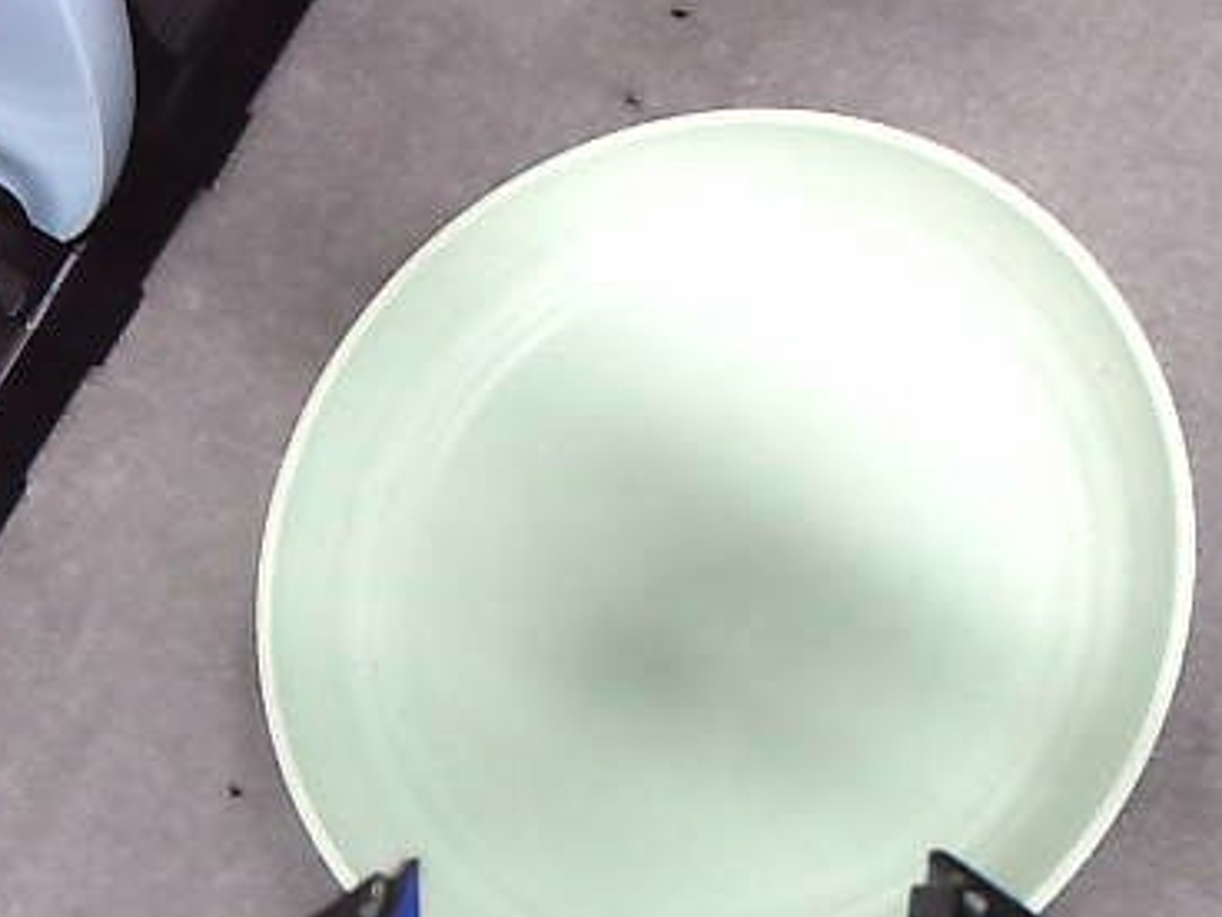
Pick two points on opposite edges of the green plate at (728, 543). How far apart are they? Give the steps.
Physical size ~ 20.1 cm
Edges: (330, 865), (1117, 293)
Size in the image = sqrt((1117 - 330)**2 + (865 - 293)**2) = 973 px
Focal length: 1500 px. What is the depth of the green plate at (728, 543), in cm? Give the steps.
Depth = focal length * physical size / size in the image = 1500 * 20.1 / 973 = 31.0 cm
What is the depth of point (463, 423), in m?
0.36
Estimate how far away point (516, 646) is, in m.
0.35
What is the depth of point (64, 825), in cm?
37.7
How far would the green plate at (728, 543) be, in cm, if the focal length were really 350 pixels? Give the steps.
Depth = focal length * physical size / size in the image = 350 * 20.1 / 973 = 7.2 cm
